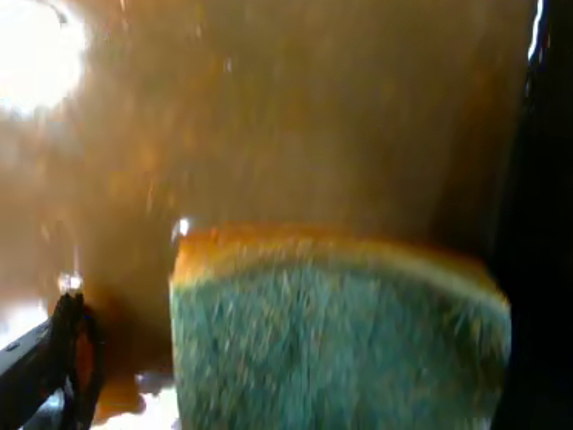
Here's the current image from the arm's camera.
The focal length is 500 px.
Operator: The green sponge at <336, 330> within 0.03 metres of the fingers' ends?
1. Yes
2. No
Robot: 1
